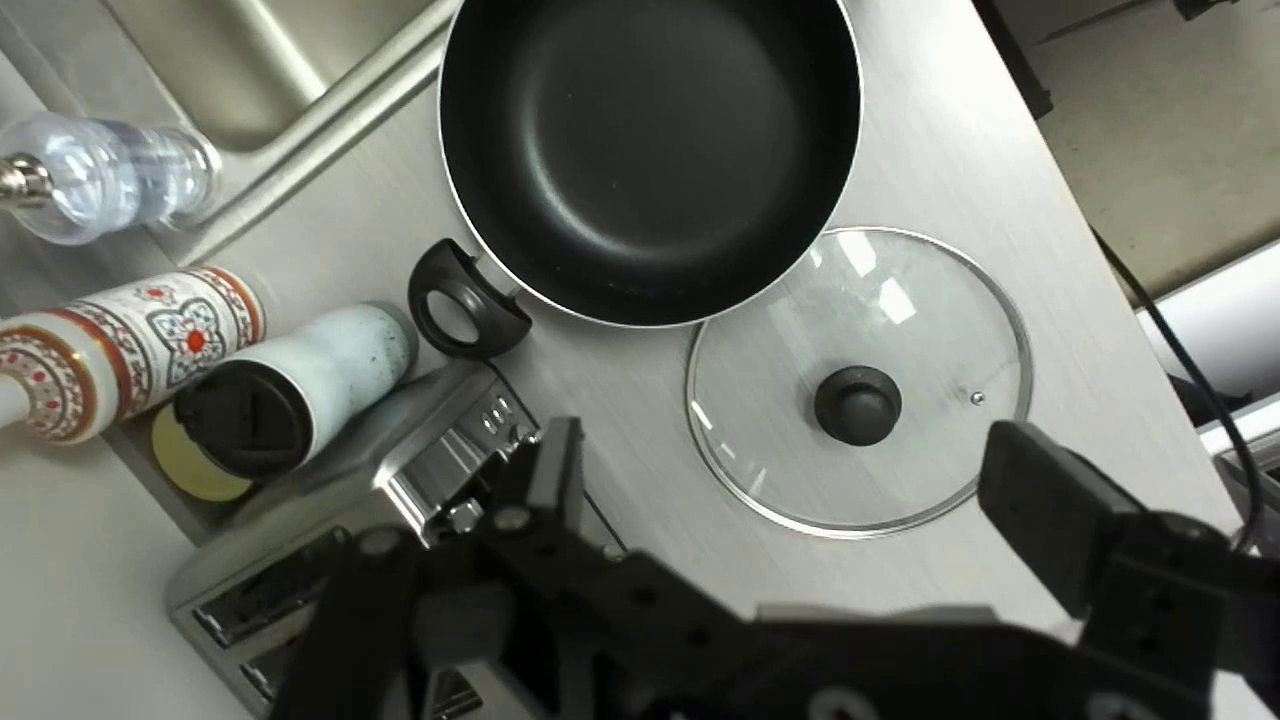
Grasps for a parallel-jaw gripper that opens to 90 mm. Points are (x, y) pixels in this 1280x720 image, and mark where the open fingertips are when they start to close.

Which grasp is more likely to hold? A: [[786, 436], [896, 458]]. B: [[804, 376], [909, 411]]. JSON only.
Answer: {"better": "B", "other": "slips"}

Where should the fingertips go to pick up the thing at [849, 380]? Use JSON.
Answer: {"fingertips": [[800, 407], [912, 386]]}

